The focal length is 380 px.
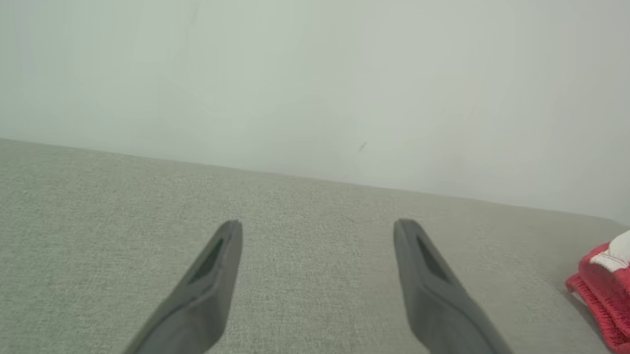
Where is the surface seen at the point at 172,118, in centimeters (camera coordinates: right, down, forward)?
(-19.8, -8.0, 53.9)

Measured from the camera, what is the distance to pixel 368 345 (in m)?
0.22

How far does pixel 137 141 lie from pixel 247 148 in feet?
0.51

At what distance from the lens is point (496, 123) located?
64.8 centimetres

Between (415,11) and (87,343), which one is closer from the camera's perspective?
(87,343)

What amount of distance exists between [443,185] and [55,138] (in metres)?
0.61

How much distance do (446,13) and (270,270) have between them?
472 mm

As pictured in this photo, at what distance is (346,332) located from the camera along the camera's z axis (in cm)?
22.5

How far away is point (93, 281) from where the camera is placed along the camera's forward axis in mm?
214

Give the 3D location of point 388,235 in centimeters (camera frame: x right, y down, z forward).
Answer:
(6.8, 5.5, 34.7)

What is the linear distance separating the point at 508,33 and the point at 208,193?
1.679 feet

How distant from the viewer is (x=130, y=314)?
0.655ft

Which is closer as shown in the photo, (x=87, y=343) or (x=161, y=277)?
(x=87, y=343)

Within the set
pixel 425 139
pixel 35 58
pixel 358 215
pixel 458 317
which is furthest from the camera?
pixel 425 139

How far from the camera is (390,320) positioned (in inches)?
9.61

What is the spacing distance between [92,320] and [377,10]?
19.72 inches

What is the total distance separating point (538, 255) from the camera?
38.9cm

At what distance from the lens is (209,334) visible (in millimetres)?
82

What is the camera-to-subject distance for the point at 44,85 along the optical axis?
48.8 cm

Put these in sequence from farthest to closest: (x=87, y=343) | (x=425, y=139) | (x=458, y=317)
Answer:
(x=425, y=139), (x=87, y=343), (x=458, y=317)

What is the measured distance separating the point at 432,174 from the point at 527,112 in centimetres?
18.7

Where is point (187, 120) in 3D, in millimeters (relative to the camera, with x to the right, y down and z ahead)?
(-179, -79, 545)

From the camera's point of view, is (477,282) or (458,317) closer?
(458,317)
